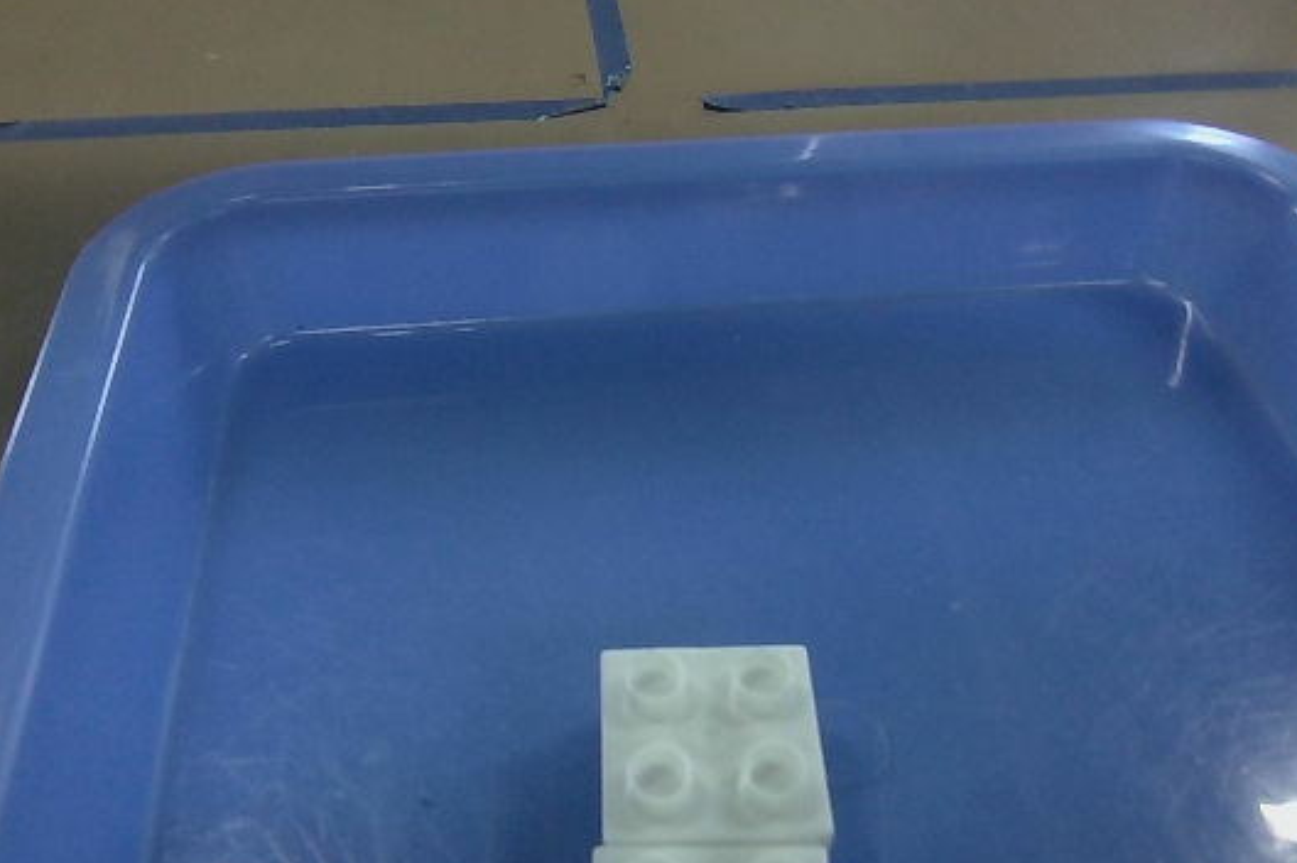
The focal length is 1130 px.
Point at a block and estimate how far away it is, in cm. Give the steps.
Pixel: (712, 761)
Edges: (604, 746), (820, 746)
Size in pixels = 820 − 604 = 216 px
True size ≈ 3.1 cm
Depth = focal length × true size ÷ size in pixels = 1130 × 3.1 ÷ 216 = 16.2 cm
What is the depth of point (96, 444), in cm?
19.4
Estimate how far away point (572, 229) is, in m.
0.25
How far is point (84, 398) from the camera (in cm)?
19.9
